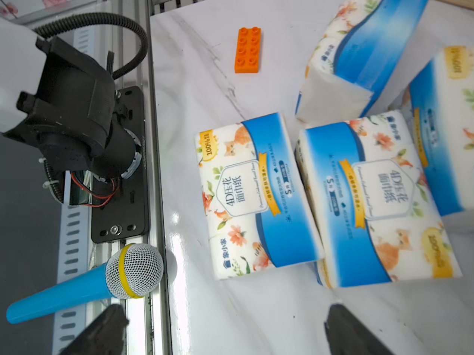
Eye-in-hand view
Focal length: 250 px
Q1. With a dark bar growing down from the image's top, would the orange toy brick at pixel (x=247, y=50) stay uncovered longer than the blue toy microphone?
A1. no

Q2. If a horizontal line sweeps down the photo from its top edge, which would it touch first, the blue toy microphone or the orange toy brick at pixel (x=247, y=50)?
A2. the orange toy brick

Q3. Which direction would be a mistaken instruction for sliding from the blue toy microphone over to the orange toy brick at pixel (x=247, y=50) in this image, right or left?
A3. left

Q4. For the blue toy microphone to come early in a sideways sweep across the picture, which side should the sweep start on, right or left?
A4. left

